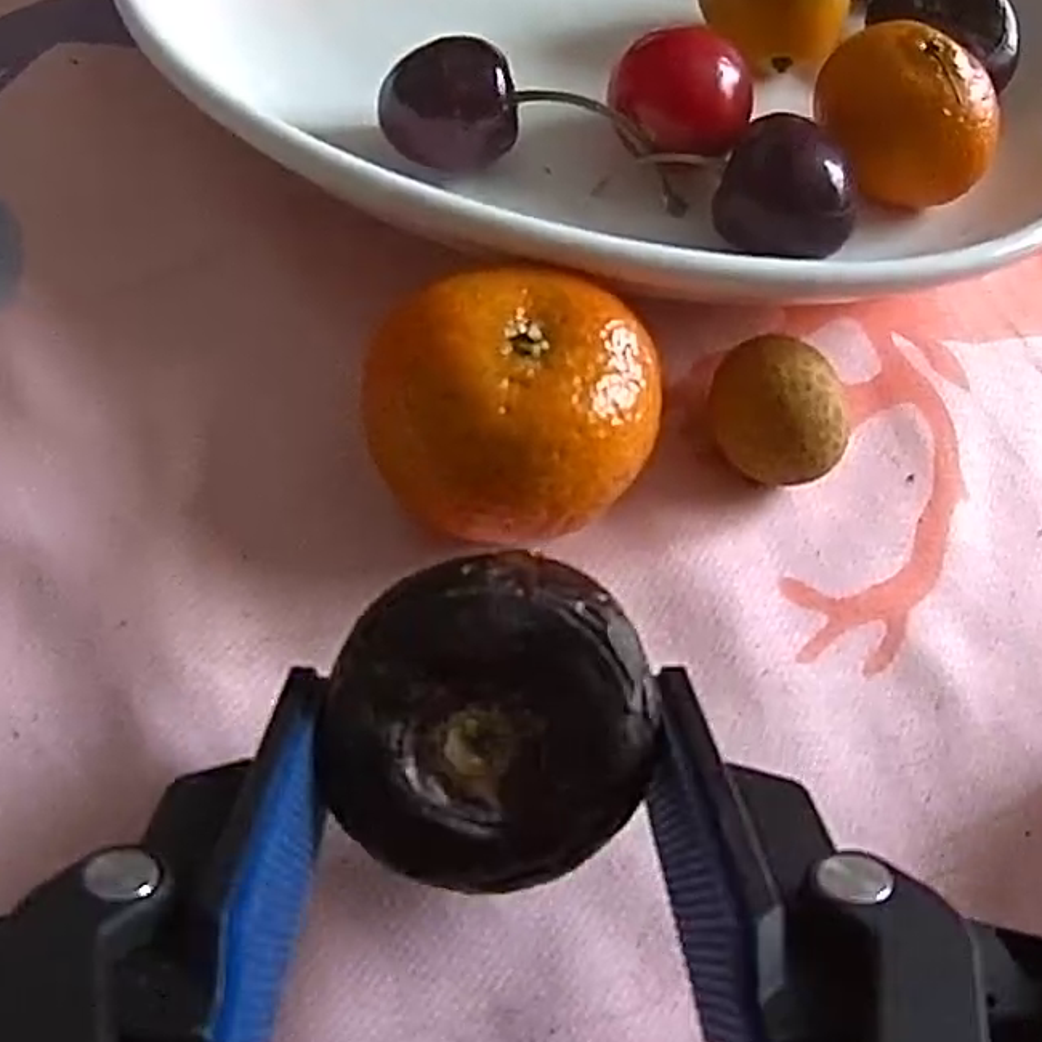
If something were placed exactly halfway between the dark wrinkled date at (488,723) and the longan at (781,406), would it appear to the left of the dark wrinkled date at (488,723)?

No

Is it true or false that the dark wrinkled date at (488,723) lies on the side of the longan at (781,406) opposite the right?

True

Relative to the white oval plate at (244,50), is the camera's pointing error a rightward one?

Yes

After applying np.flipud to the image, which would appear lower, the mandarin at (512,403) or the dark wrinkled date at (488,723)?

The mandarin

